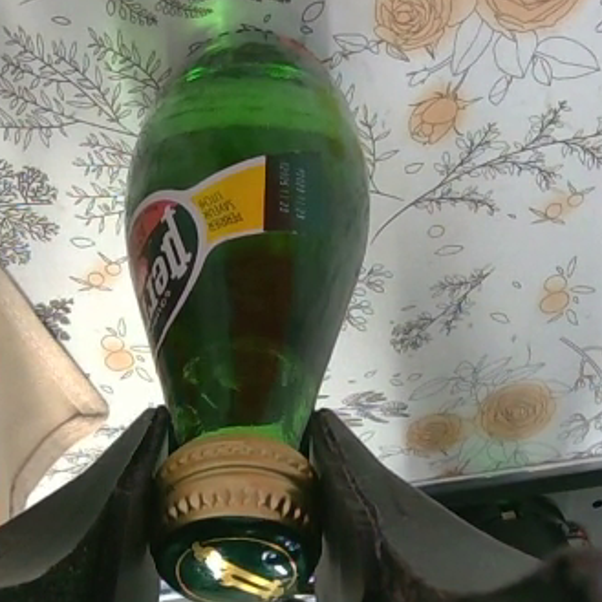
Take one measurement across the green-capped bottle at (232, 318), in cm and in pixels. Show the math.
Actual span ≈ 4.2 cm
Endpoints: (143, 318), (343, 318)
Span in pixels = 343 − 143 = 200 px
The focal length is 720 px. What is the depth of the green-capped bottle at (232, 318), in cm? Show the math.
Distance = focal length × actual span ÷ span in pixels = 720 × 4.2 ÷ 200 = 15.1 cm
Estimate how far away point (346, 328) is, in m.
0.320
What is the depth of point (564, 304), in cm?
31.9
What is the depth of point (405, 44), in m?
0.250
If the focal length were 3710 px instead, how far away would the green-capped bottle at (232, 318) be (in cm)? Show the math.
Distance = focal length × actual span ÷ span in pixels = 3710 × 4.2 ÷ 200 = 77.9 cm
